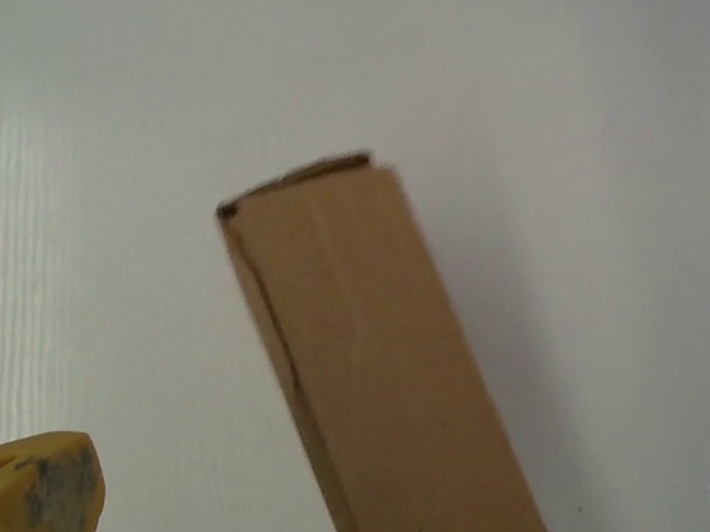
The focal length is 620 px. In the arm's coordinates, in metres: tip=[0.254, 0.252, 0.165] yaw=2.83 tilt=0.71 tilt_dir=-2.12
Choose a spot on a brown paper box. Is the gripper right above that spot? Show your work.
Brown paper box: pixel (388, 379)
Spot straight below the gripper: (370, 443)
Gap right in the image: about 0.004 m
Gap up in the image: about 0.014 m
Image right, in the arm's axes = (cos(yaw), sin(yaw)) = (cos(2.83), sin(2.83)) = (-0.952, 0.307)
Image up, in the arm's axes = (-sin(yaw), cos(yaw)) = (-0.307, -0.952)
Move = gap right * image right + gap up * image up = 0.004 * (-0.952, 0.307) + 0.014 * (-0.307, -0.952) = (-0.008, -0.012) m
New position = tip + move = (0.254, 0.252) + (-0.008, -0.012) = (0.246, 0.240) m
Length of the move = sqrt((-0.008)^2 + (-0.012)^2) = 0.014 m
Lined up (within 0.02 m)? 0.014 < 0.02, so yes
